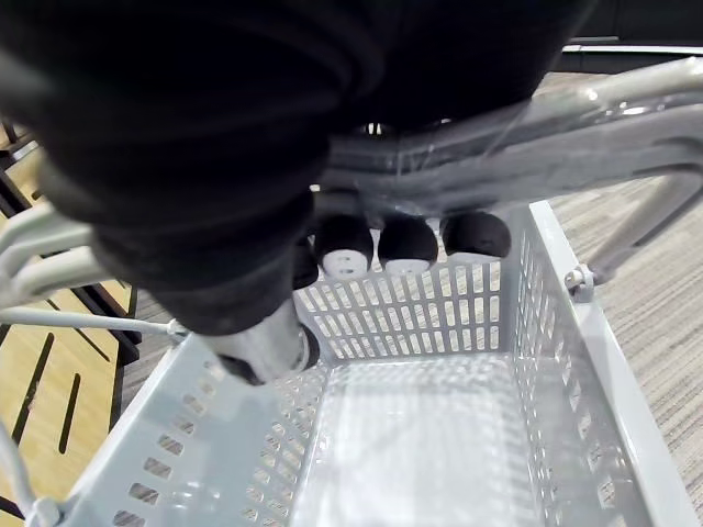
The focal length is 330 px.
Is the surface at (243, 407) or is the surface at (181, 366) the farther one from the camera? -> the surface at (243, 407)
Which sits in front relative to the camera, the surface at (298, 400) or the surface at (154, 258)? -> the surface at (154, 258)
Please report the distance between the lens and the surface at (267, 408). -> 315 millimeters
